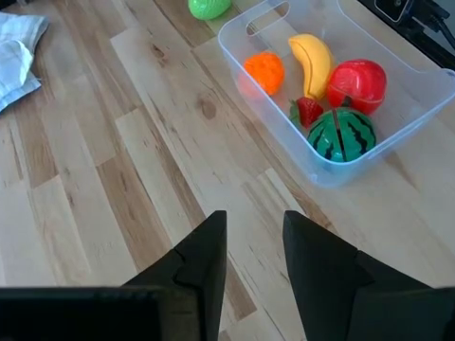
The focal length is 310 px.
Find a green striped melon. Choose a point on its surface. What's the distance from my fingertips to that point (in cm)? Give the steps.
Where the fingertips would meet: at (261, 227), depth ≈ 11.0 cm
Green striped melon: at (342, 135), depth ≈ 27.6 cm
Ahead = object depth − fingertip depth = 27.6 − 11.0 = 16.6 cm
Right of the fingertips ≈ 8.9 cm
Down from the fingertips ≈ -5.3 cm
Total distance = √(ahead² + right² + down²) = √(16.6² + 8.9² + (-5.3)²) = 19.6 cm
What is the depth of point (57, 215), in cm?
34.7
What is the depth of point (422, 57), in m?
0.35
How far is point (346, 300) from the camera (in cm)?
6.1
